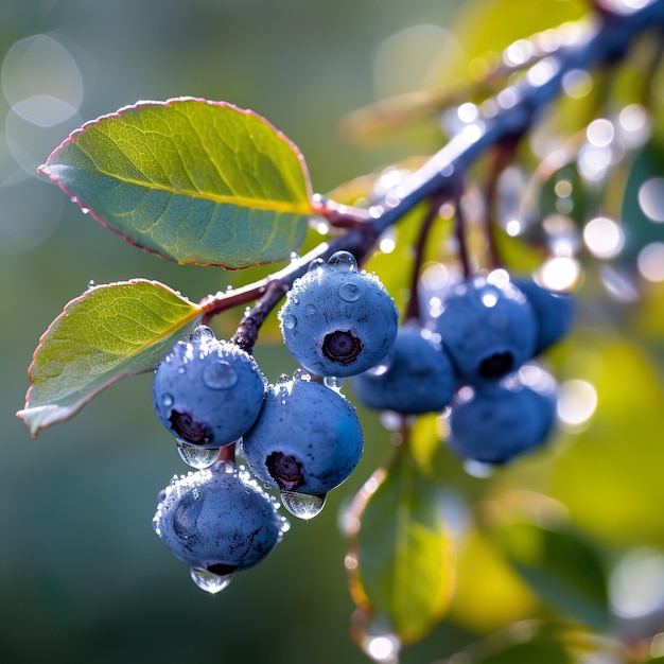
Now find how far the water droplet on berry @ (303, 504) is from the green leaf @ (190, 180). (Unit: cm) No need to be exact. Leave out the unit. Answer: 4
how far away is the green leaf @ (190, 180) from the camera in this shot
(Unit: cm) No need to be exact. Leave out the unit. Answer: 14
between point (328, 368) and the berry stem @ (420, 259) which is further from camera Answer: berry stem @ (420, 259)
